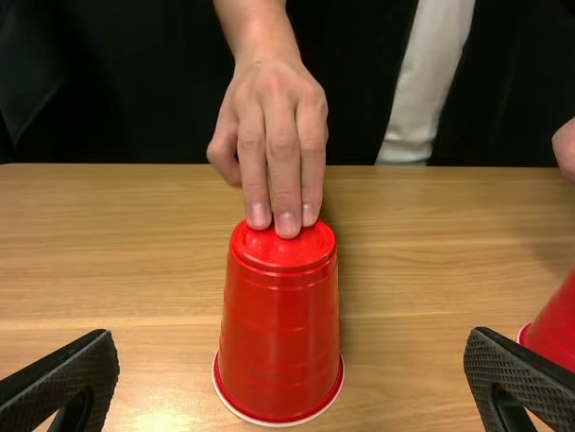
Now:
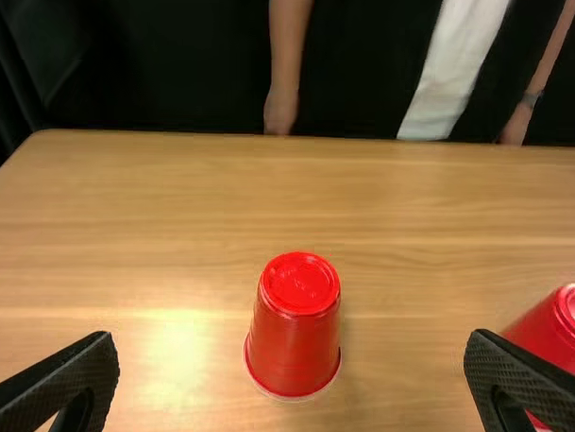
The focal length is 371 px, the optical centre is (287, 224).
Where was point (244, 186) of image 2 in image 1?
[220, 203]
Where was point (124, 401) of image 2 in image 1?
hidden
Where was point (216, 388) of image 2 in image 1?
[180, 405]
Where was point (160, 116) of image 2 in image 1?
[134, 154]
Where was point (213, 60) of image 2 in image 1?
[190, 94]
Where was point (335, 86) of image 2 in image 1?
hidden
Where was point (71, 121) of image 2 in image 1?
[39, 161]
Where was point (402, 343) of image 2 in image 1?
[417, 342]
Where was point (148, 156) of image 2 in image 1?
[117, 181]
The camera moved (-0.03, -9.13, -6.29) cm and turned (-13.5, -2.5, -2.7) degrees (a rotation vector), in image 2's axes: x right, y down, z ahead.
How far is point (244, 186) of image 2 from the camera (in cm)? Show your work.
In image 1: (220, 203)
Lens distortion: small
Corrected for the turn = (220, 203) rotated by (13.5, 2.5, 2.7) degrees = (237, 110)
Disparity in y = 110 - 186 = -76 px
Pixels from centre = 110 - 224 = -114 px
Depth = (focal length * move down - pixels from centre * move ahead) / disparity = (371 * (-9.13) - (-114) * (-6.29)) / (-76) = (-3387.23 - 717.06) / (-76) = -4104.29 / (-76) = 54.0 cm
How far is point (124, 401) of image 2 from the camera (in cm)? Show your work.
In image 1: hidden, so can't triangulate
Depth: about 31.6 cm
